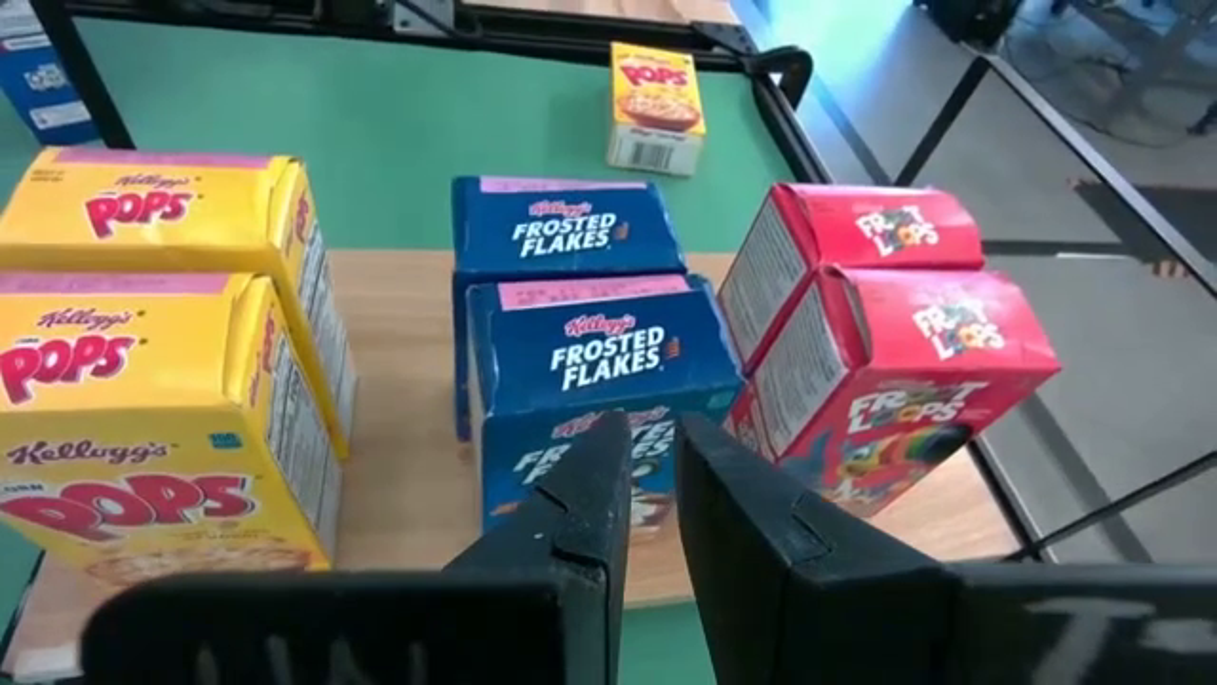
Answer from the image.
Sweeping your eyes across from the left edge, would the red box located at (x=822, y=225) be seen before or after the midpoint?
after
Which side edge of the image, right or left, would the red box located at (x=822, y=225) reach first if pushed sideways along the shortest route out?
right
